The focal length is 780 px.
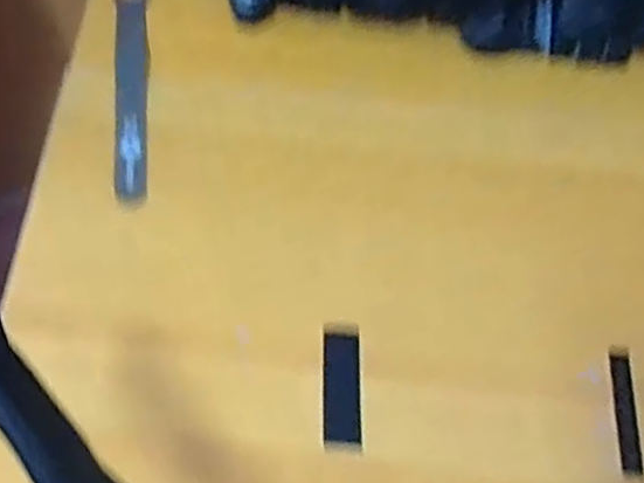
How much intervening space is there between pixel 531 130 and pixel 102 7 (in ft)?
0.979

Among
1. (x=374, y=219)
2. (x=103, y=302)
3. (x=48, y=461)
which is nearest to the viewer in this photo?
(x=48, y=461)

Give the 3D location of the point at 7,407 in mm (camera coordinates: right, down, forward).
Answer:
(-110, 58, 256)

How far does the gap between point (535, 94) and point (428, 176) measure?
4.23 inches

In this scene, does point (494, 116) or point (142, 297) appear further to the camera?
point (494, 116)

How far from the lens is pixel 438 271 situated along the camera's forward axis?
0.475 metres

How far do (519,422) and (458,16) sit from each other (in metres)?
0.289

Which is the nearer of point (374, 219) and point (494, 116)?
point (374, 219)

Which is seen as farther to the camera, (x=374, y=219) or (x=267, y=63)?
(x=267, y=63)

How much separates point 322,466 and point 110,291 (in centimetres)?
15.1

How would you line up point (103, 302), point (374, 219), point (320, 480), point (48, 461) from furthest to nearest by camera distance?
point (374, 219)
point (103, 302)
point (320, 480)
point (48, 461)

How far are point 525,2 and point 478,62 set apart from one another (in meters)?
0.043

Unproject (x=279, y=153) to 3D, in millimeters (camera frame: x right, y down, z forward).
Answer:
(-29, -53, 501)

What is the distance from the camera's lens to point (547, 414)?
0.434m

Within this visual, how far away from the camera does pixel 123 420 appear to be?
0.384 metres

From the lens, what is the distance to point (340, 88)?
53.4 centimetres

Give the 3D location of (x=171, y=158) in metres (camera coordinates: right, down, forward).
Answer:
(-0.095, -0.052, 0.490)

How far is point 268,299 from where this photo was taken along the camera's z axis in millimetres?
443

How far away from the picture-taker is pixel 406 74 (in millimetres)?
553

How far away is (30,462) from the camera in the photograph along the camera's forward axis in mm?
253

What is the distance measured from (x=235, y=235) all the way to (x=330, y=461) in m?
0.145

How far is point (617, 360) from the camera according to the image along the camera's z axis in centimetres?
45.5

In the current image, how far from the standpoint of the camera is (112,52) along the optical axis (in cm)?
52.9
